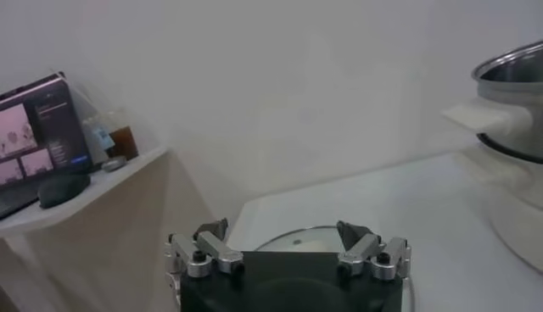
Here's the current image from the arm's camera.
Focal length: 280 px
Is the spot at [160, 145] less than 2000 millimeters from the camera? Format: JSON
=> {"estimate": true}
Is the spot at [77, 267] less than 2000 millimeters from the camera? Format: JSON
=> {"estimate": true}
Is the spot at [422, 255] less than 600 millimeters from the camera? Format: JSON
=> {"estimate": true}
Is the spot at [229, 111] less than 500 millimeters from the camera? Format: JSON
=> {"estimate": false}
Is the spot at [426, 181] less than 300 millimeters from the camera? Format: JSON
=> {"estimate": false}
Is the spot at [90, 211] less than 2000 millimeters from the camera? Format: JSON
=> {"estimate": true}
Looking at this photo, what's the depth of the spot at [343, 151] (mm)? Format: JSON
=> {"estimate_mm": 669}
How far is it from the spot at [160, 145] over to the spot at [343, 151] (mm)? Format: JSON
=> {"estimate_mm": 483}
